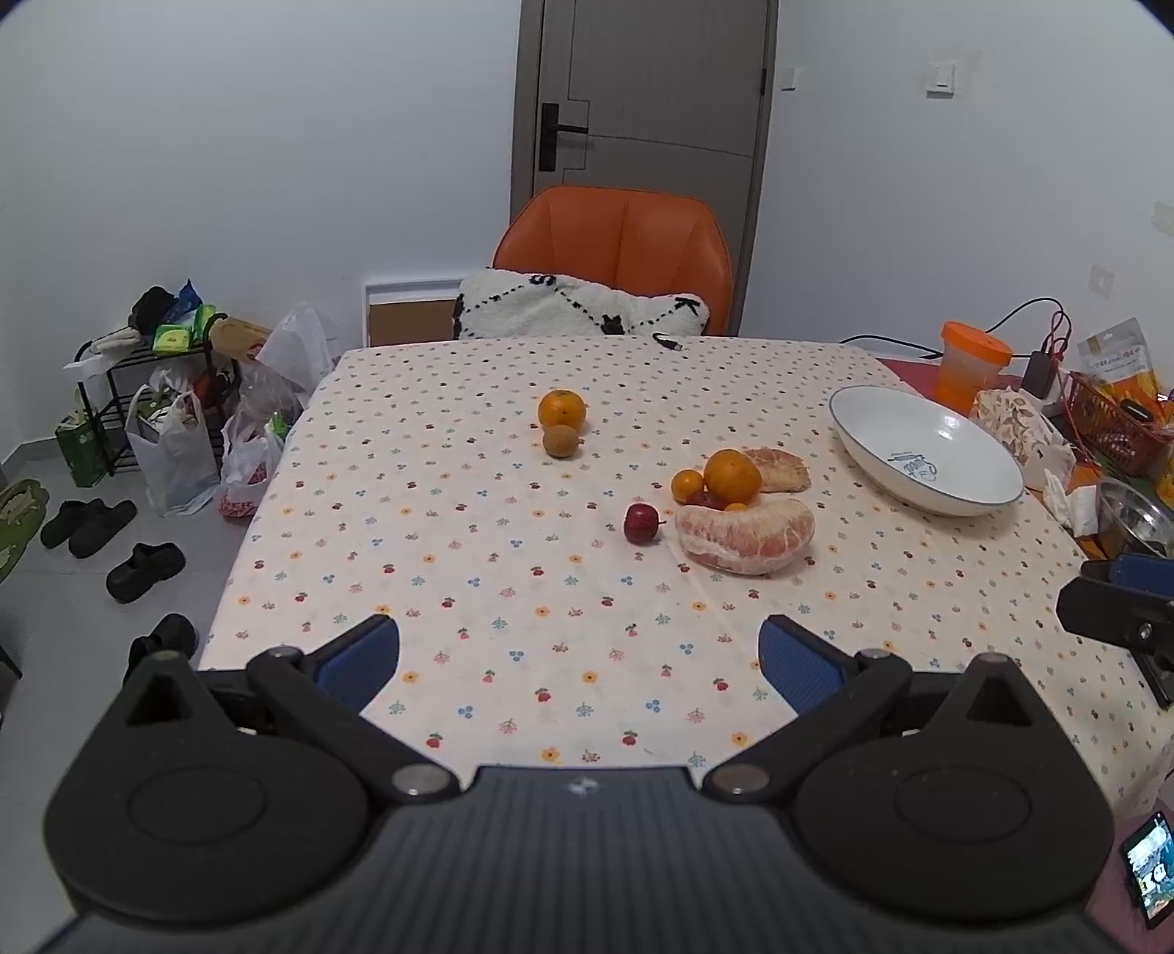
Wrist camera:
To get to the rack at 116,452, which way along the depth axis does the small orange fruit at 731,475 move, closer to the camera or farther from it?
A: farther
B: closer
A
Someone wants to drag the small orange fruit at 731,475 to the white bowl at 923,452. Do they drag it right or left in the picture?
A: left
B: right
B
With fingers that open to 1.6 cm, is the small orange fruit at 731,475 too wide for the gripper to close around it?
A: No
B: Yes
B
Imagine the robot picked up the white bowl at 923,452 and placed it at the rack at 116,452. Would it have moved the object closer to the camera or farther from the camera?
A: farther
B: closer
A
